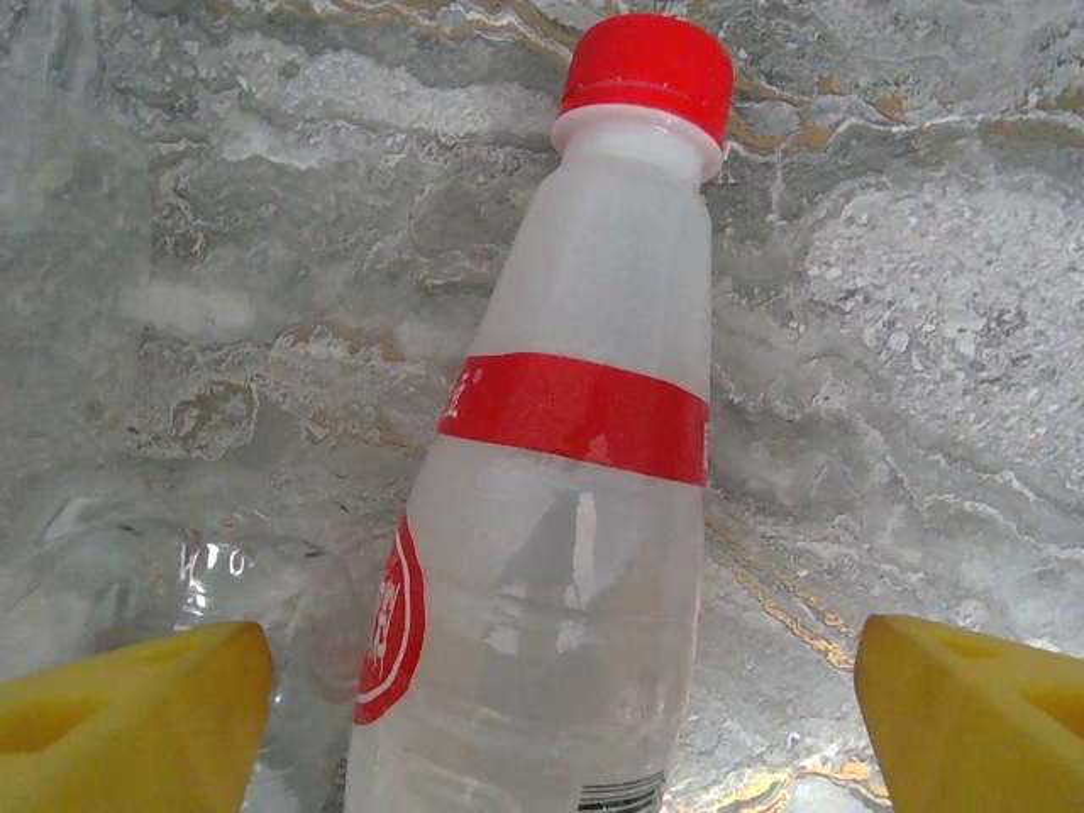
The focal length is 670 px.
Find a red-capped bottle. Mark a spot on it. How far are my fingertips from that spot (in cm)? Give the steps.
Where the fingertips would meet: at (559, 657), depth ~ 9.3 cm
Red-capped bottle: at (568, 508), depth ~ 9.3 cm
Ahead = object depth - fingertip depth = 9.3 - 9.3 = 0.0 cm
Right of the fingertips ~ 0.1 cm
Down from the fingertips ~ -2.1 cm
Total distance = sqrt(ahead**2 + right**2 + down**2) = sqrt(0.0**2 + 0.1**2 + (-2.1)**2) = 2.1 cm
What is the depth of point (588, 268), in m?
0.103
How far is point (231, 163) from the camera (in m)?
0.147
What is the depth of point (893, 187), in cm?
13.2
